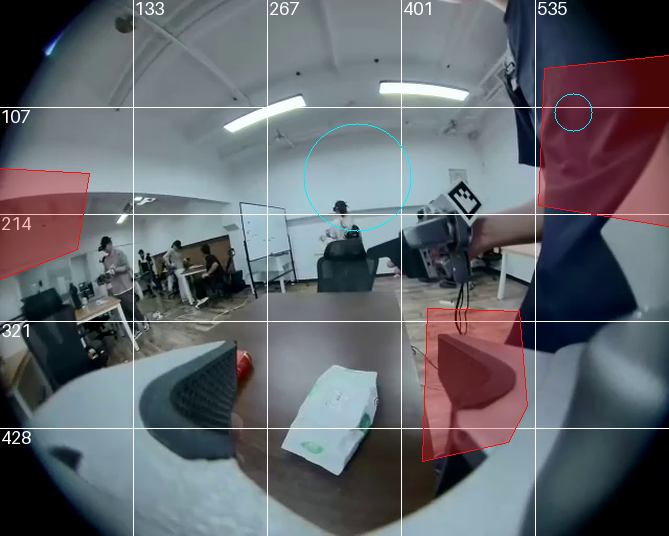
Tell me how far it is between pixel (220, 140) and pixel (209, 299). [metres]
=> 3.59
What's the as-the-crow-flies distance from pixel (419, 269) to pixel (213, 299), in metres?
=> 4.25
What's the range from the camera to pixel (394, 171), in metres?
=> 2.82
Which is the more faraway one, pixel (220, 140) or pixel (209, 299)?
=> pixel (209, 299)
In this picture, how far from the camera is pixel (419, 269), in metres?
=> 0.26
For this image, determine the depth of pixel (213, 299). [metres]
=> 3.08
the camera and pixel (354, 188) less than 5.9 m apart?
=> Yes
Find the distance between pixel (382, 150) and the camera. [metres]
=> 2.73
